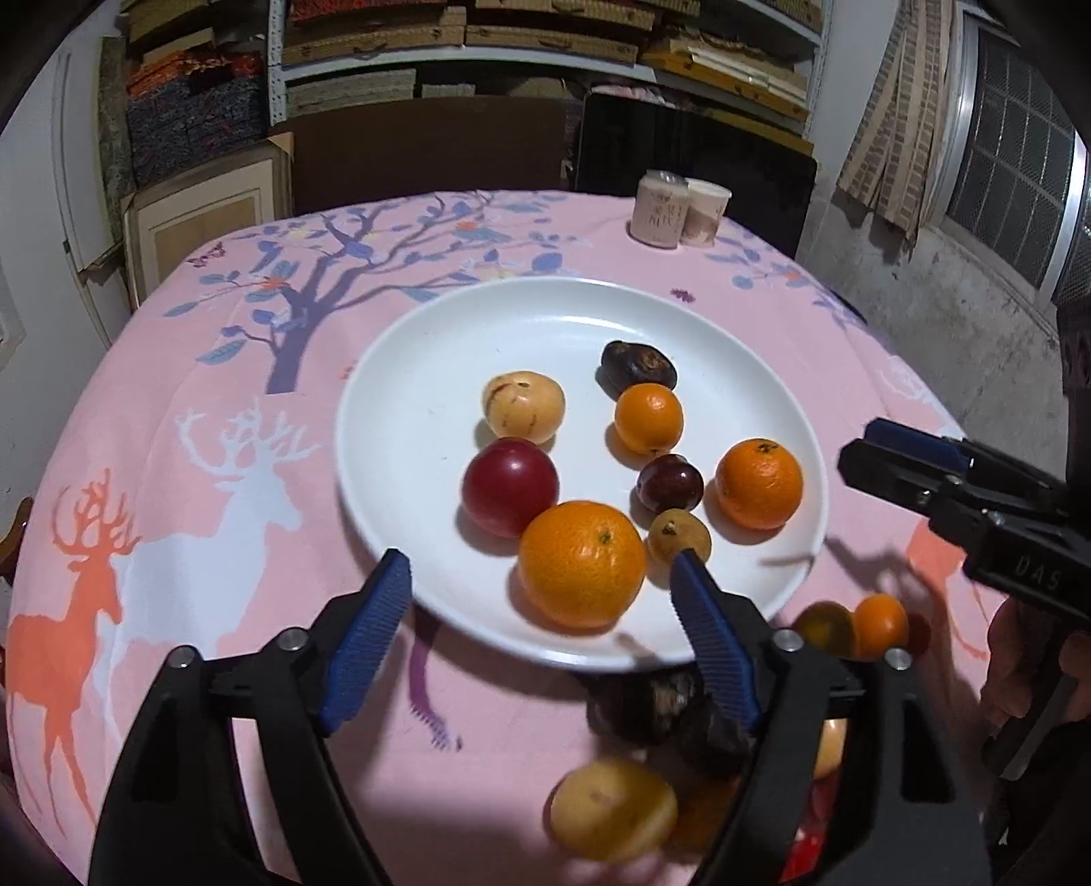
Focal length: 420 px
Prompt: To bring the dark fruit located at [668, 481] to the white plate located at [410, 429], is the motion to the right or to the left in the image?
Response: left

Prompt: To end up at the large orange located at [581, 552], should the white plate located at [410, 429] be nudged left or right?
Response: right

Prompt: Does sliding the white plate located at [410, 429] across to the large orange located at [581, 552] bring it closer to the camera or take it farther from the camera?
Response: closer

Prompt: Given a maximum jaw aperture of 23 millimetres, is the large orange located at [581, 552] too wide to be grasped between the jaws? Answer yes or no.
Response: yes

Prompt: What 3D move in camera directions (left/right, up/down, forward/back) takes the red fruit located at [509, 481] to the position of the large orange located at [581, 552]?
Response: 25 millimetres to the right, 22 millimetres down and 23 millimetres back

